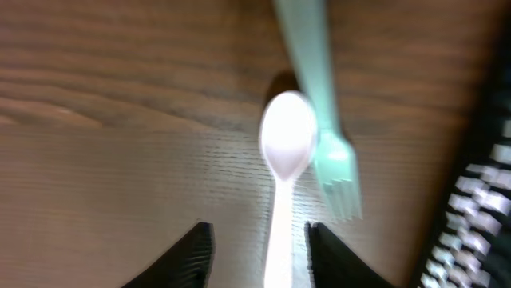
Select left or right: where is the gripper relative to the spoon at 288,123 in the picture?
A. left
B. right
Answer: A
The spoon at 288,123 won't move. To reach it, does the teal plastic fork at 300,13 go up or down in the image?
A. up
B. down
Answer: B
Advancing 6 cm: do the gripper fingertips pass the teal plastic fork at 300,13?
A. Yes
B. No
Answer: B
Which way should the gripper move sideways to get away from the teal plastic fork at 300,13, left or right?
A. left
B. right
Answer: A
